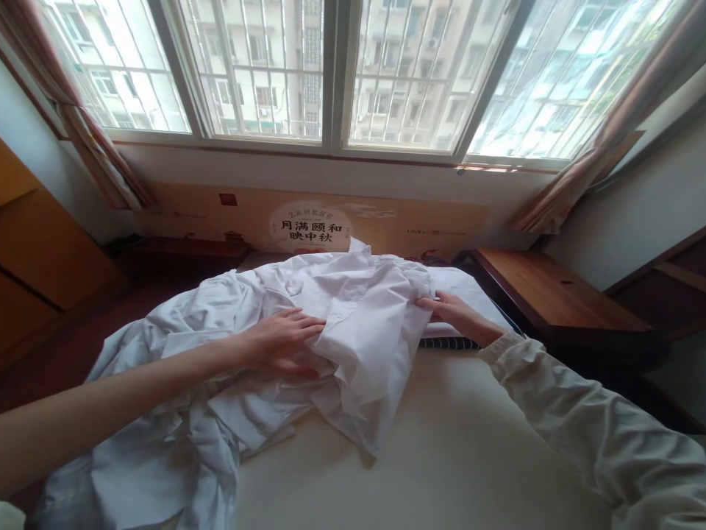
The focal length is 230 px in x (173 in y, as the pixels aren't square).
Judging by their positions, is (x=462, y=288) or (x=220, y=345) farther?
(x=462, y=288)

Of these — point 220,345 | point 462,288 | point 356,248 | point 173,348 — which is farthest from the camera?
point 356,248

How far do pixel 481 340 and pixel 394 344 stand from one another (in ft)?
0.466

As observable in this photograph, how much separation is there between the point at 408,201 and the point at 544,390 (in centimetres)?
138.2

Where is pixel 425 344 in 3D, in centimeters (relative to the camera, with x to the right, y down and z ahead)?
(14.2, 20.6, 46.4)

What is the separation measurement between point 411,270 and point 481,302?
0.189m

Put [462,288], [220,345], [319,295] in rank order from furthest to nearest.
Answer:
[462,288] > [319,295] > [220,345]

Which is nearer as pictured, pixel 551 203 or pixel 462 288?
pixel 462 288

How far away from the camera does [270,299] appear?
50.6 centimetres

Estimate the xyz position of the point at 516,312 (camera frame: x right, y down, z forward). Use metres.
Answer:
(0.701, 0.269, 1.040)

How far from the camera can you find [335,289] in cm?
56.1

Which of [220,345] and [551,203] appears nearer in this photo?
[220,345]

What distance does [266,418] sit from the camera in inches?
12.65

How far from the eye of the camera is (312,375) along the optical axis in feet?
1.234

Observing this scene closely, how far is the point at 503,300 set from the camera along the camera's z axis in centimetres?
110.4

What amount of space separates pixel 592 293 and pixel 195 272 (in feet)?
6.929

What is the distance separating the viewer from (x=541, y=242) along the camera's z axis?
1505mm

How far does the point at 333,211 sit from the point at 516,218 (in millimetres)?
1078

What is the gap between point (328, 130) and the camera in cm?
113.7

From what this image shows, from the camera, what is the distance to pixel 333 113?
1094 mm

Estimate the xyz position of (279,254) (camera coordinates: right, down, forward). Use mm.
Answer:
(-544, -101, 1682)

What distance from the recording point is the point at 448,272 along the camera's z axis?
27.12 inches

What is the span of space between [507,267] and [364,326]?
1139mm
